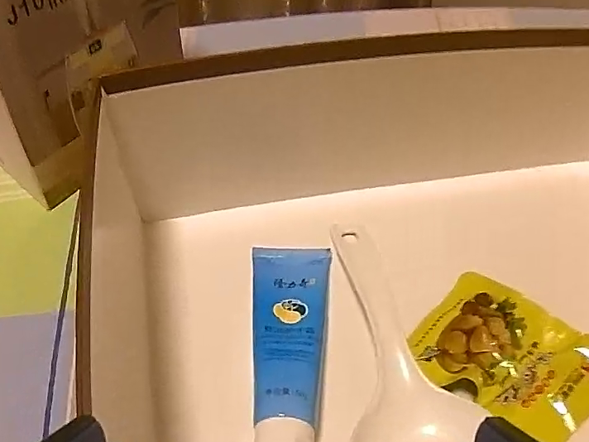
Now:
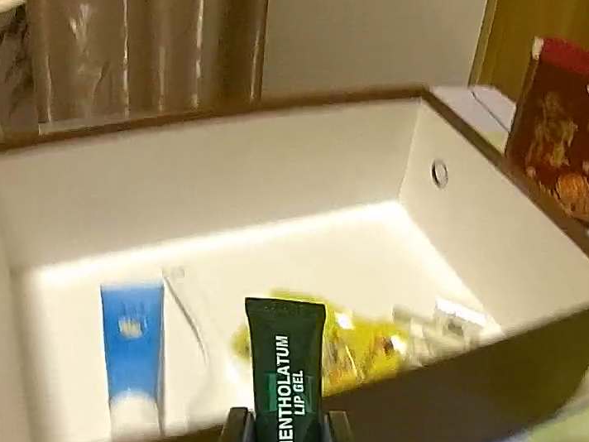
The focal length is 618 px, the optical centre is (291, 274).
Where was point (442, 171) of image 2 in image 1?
out of view
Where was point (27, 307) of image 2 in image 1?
[161, 268]
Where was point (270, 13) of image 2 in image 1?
out of view
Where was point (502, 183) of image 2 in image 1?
out of view
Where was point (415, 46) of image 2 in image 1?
out of view
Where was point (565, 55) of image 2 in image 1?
out of view
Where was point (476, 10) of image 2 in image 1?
out of view
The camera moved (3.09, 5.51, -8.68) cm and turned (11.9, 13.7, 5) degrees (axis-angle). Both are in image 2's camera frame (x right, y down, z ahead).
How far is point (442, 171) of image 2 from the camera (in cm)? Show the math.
Same point in image 1: out of view, so can't triangulate
Depth by eye ≈ 47.6 cm
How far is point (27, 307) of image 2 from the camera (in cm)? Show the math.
Same point in image 1: (161, 268)
Lens distortion: too large to triangulate
Depth by eye ≈ 41.4 cm
